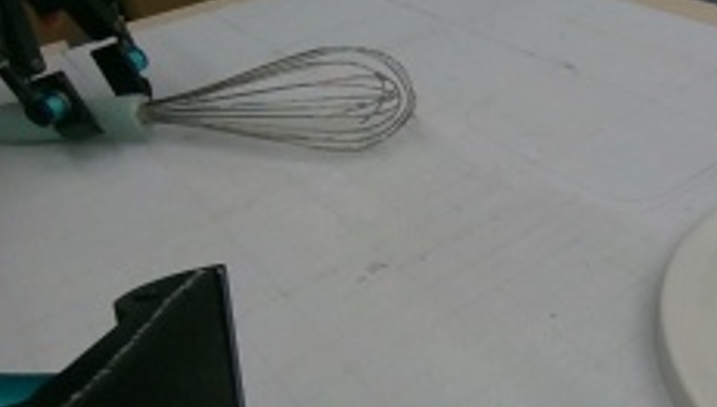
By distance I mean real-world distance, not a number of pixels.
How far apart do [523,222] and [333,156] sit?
0.12 metres

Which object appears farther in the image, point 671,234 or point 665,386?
point 671,234

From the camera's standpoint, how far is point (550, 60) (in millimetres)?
461

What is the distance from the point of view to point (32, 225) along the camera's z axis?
38.2 centimetres

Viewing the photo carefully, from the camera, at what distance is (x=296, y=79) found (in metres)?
0.49

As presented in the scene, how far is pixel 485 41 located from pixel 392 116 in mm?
128

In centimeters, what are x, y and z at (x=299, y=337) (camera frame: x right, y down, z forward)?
(-2.2, 5.3, 27.3)

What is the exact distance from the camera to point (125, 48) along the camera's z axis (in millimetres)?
452

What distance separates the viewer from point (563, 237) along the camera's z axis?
296mm

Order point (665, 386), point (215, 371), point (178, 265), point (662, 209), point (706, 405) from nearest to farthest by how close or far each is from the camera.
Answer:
point (215, 371)
point (706, 405)
point (665, 386)
point (662, 209)
point (178, 265)

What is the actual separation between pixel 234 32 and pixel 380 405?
0.42 meters

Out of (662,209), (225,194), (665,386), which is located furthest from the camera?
(225,194)

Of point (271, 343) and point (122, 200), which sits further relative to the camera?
point (122, 200)

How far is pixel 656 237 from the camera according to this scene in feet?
0.93

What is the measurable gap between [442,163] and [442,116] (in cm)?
5.4

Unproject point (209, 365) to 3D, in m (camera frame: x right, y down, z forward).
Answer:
(-0.018, 0.020, 0.086)

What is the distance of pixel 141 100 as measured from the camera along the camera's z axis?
1.440 feet

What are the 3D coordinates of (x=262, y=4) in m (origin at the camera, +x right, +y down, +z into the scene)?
(-0.081, -0.176, 0.643)

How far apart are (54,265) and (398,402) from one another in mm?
194

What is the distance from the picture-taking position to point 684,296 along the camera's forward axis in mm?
235

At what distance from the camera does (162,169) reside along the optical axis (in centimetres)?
41.1

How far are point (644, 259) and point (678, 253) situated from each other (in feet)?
0.06

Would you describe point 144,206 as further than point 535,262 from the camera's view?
Yes
